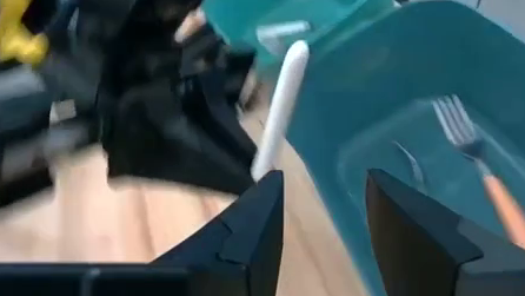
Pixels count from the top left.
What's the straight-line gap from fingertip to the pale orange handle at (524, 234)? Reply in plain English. Distance is 25.8 cm.
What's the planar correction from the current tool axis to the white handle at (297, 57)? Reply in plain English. It's 0.8 cm left and 2.0 cm up in the gripper's frame.
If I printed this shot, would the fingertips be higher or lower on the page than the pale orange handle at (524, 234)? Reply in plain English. In the shot, the fingertips appear higher than the pale orange handle at (524, 234).
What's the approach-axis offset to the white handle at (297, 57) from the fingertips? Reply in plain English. About 7.7 cm.
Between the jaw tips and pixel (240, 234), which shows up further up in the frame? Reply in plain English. In the frame, the jaw tips appear further up.
